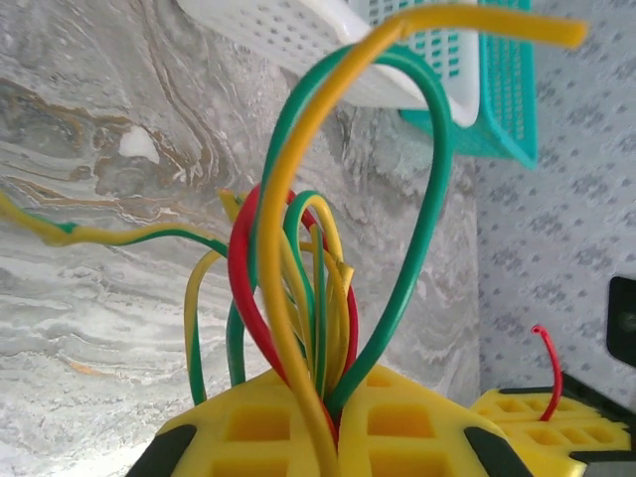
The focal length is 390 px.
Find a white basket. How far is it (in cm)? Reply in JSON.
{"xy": [292, 32], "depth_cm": 21.1}
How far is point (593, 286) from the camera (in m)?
0.613
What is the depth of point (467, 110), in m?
0.308
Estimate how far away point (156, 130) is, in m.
0.211
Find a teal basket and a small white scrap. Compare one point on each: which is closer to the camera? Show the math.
Teal basket: pixel (502, 133), depth: about 39.1 cm
Small white scrap: pixel (135, 144), depth: about 20.2 cm
Compare the depths: 20.2 < 39.1
Closer to the camera: small white scrap
